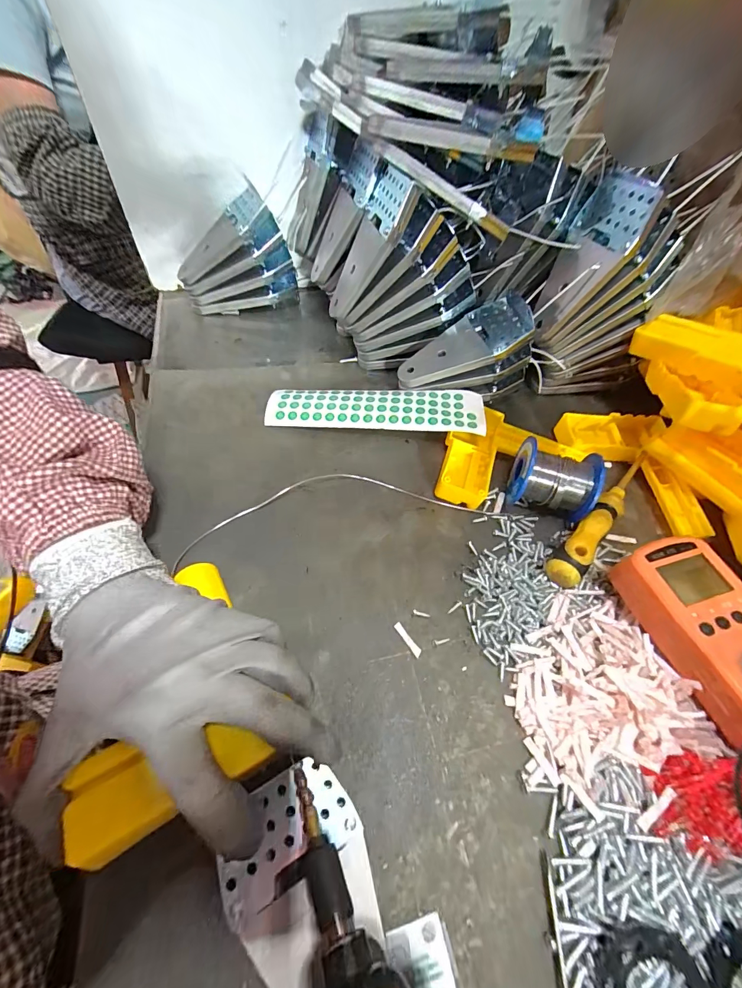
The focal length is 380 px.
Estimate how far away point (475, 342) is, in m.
0.400
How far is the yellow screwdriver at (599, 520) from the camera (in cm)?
34.1
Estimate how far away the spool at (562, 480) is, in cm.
34.8
